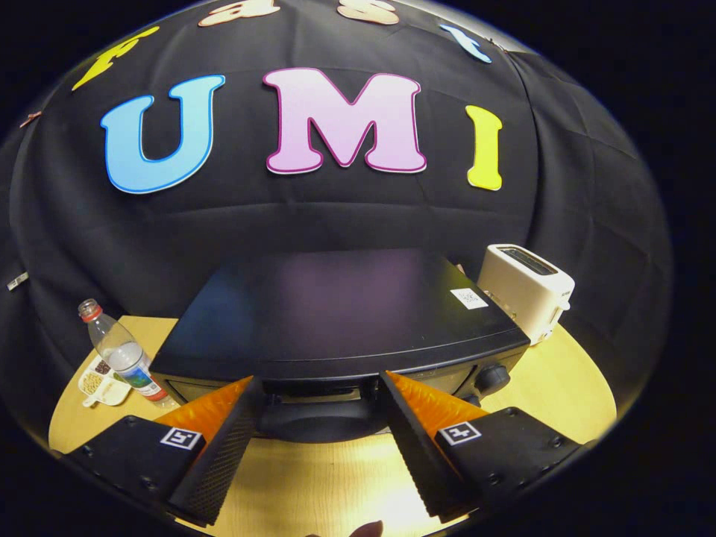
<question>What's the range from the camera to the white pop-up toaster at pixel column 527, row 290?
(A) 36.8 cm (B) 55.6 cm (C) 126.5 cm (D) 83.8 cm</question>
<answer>(A)</answer>
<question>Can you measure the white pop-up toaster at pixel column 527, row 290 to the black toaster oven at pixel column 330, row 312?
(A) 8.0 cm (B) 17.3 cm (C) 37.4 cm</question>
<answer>(C)</answer>
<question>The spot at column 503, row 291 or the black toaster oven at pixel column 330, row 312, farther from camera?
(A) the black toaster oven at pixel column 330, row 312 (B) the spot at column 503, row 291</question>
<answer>(B)</answer>
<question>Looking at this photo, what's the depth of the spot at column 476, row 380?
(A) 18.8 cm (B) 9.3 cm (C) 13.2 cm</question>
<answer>(A)</answer>
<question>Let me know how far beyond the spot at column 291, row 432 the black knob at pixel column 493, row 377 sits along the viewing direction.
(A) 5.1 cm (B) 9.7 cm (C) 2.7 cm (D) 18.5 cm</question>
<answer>(A)</answer>
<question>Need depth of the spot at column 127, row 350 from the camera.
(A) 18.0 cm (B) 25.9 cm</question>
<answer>(A)</answer>
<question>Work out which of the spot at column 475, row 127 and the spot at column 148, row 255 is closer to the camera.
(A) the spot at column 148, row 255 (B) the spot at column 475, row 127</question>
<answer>(A)</answer>
